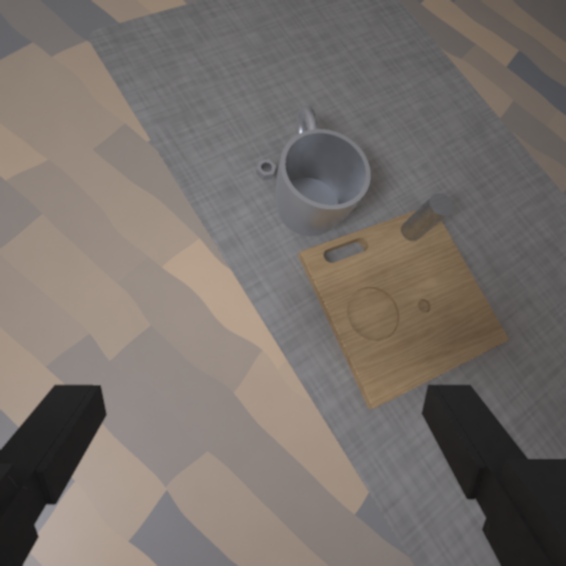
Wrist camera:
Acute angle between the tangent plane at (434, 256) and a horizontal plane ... 0 deg
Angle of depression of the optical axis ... 70 deg
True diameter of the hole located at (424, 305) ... 1.2 centimetres
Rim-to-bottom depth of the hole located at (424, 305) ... 0.4 centimetres
